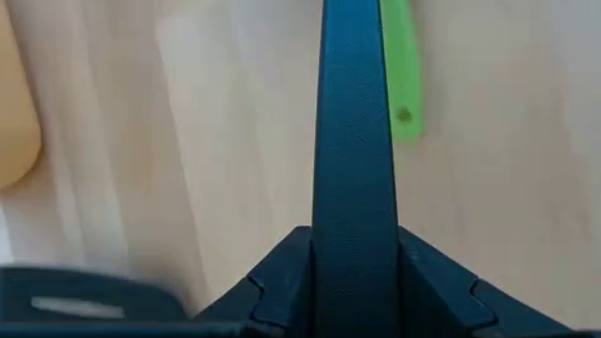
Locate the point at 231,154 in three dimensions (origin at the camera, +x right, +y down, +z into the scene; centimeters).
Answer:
(-3.7, -0.7, 22.2)

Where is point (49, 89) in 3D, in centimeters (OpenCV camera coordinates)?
(-15.7, -4.9, 26.0)

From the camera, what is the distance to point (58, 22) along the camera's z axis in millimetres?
255

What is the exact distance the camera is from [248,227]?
22.0 centimetres

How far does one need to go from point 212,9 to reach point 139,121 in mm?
76

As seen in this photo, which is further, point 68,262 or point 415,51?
point 68,262

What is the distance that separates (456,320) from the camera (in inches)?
2.44

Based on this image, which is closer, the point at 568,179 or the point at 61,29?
the point at 568,179

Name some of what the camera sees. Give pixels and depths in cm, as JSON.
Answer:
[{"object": "green spatula", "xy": [397, 55], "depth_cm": 18.7}]

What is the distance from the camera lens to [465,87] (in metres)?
0.184

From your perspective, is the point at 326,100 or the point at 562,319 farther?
the point at 562,319

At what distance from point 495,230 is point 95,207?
0.223 metres

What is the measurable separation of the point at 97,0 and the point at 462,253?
0.245 m

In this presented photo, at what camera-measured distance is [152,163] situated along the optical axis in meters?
0.238

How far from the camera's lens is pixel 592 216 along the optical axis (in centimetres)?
17.0

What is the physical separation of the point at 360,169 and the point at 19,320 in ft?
0.726

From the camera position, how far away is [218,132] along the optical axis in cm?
22.4

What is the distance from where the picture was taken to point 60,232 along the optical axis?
0.857ft
